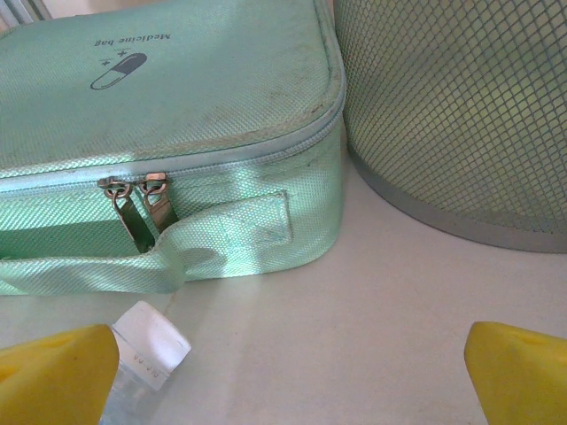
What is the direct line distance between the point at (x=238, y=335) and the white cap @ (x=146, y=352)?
It comes to 5.2 cm.

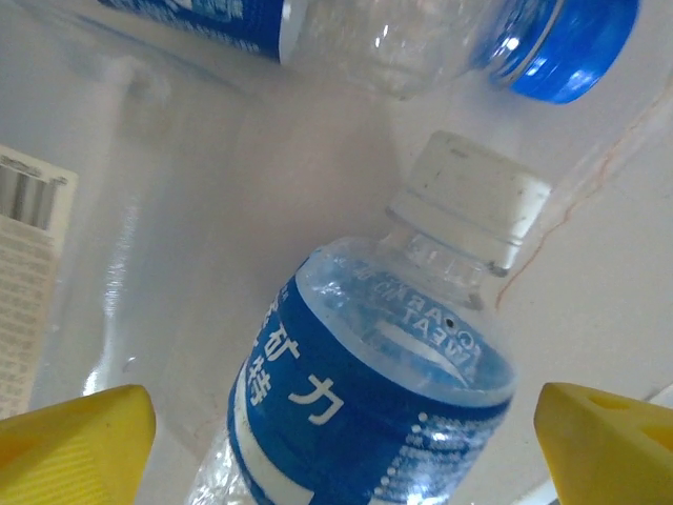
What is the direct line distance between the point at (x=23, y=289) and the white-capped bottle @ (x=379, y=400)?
It comes to 7.5 cm.

